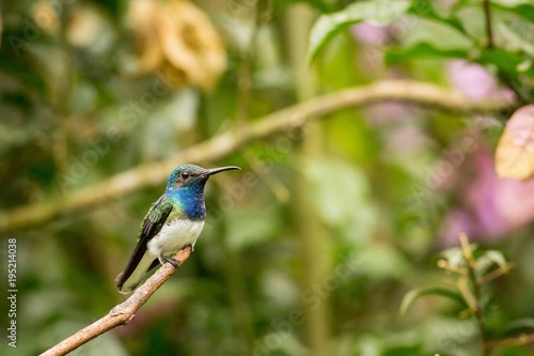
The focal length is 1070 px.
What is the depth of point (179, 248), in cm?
61.9
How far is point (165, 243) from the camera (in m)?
0.619
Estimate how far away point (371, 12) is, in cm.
91.0
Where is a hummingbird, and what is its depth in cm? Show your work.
Position in the image: (170, 223)
Edges: (124, 293), (206, 169)
Size in the image = √((206 − 124)² + (293 − 169)²) = 149 px
Actual size ≈ 8.6 cm
Distance from the camera = focal length × actual size / size in the image = 1070 × 8.6 / 149 = 61.8 cm
